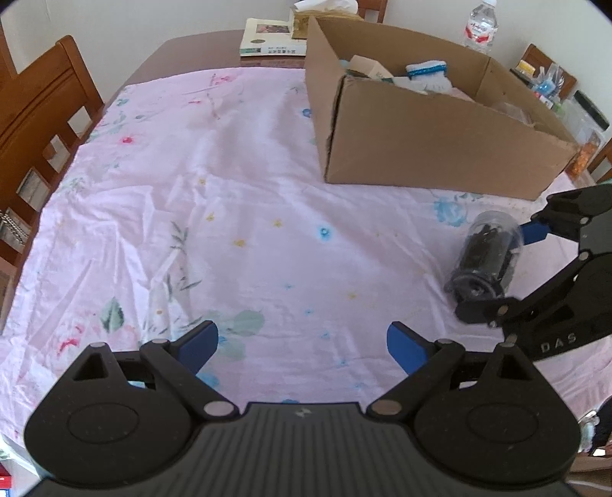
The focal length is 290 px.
**Question:** Distance of the spot at [124, 377] from the lens? A rough figure will do.
**Answer:** roughly 0.07 metres

**Question:** Distance of the spot at [217, 74] relative to the spot at [476, 239]? A rough figure will do.
**Answer:** roughly 0.39 metres

**Question:** From where the camera sits, does the spot at [91, 310] lie nearer than the spot at [91, 195]?
**Answer:** yes

